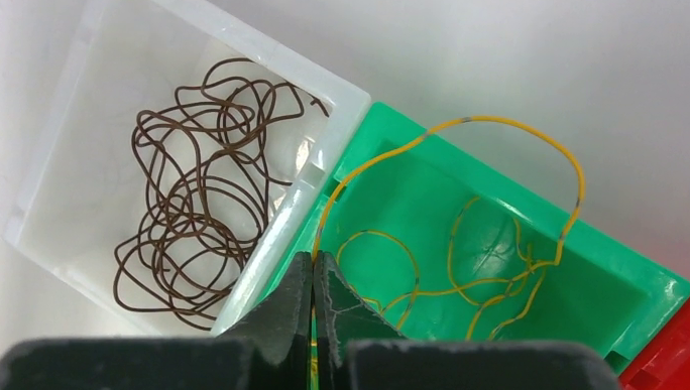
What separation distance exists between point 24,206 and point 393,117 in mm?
171

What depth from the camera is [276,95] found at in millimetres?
238

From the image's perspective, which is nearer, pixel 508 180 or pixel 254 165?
pixel 508 180

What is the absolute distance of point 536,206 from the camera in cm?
15.1

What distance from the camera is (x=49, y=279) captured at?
0.942 feet

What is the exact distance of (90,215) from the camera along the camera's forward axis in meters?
0.231

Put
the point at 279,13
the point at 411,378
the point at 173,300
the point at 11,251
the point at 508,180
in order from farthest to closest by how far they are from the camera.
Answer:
the point at 11,251
the point at 173,300
the point at 279,13
the point at 508,180
the point at 411,378

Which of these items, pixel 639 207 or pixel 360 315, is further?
pixel 639 207

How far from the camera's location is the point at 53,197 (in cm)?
20.0

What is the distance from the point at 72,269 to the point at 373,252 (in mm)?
167

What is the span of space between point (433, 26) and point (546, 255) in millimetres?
126

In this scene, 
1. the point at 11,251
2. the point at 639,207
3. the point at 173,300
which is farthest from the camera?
the point at 11,251

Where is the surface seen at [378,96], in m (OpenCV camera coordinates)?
(0.017, -0.052, 0.231)

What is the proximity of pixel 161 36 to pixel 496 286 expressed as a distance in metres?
0.208

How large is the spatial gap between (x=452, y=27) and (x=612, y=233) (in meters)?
0.127

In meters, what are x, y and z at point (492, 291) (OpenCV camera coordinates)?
(0.076, 0.050, 0.230)

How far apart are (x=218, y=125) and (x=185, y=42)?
0.046m

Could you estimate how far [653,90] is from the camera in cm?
20.8

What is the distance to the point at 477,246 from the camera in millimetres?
228

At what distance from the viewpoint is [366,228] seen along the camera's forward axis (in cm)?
23.7

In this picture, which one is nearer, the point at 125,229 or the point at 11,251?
the point at 125,229

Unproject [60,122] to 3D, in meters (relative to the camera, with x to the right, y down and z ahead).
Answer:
(-0.124, -0.032, 0.183)

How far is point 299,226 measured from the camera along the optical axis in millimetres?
167
